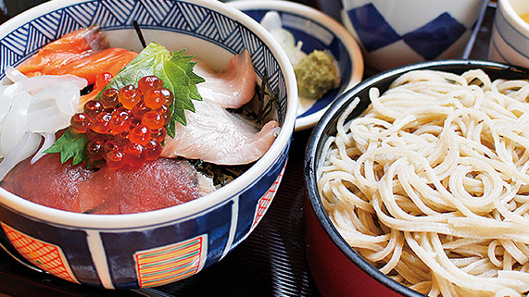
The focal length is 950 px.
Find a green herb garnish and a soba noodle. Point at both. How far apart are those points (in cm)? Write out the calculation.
Green herb garnish: at (132, 74), depth ≈ 38.9 cm
Soba noodle: at (487, 190), depth ≈ 40.2 cm
Difference in the image plane ≈ 15.5 cm
Depth difference = 40.2 - 38.9 = 1.3 cm
Distance = √(difference in the image plane² + depth difference²) = √(15.5² + 1.3²) = 15.6 cm
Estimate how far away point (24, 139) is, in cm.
37.8
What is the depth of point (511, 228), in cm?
38.6
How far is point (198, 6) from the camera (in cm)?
42.1
